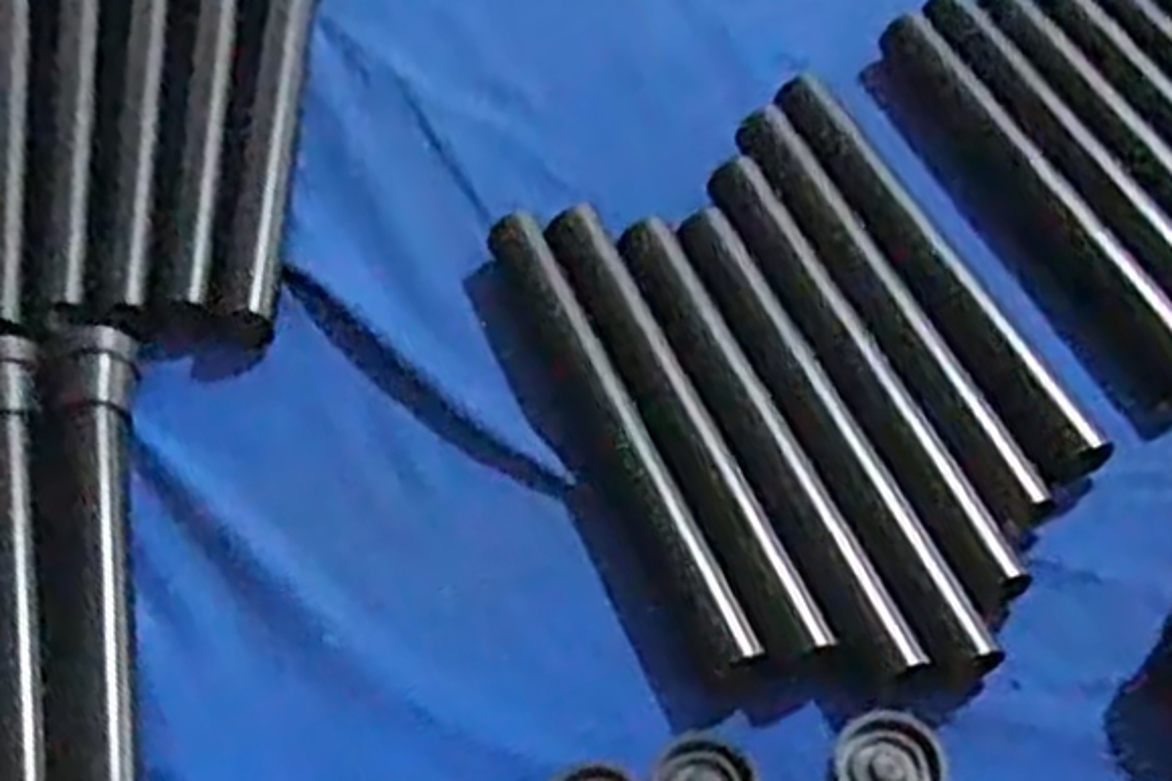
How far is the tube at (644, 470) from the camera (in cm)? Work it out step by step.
Endpoints: (499, 221), (745, 667)
Physical span ~ 19.7 cm
Apparent span = sqrt((745 - 499)**2 + (667 - 221)**2) = 509 px
Focal length ~ 1400 px
Depth = focal length * physical span / apparent span = 1400 * 19.7 / 509 = 54.2 cm
